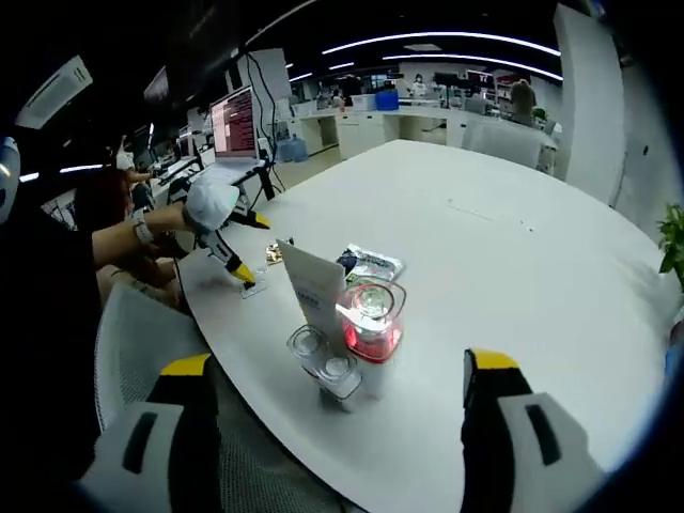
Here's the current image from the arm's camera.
The depth at the point at <373, 131> is 244.2 centimetres.
In this photo, of the point at <517, 322> and the point at <332, 351>, the more distant one is the point at <517, 322>.
The camera is separated from the point at <355, 392> by 22.8 centimetres.
Of the two, the point at <486, 260> and the point at <316, 152>, the one nearest the camera is the point at <486, 260>.
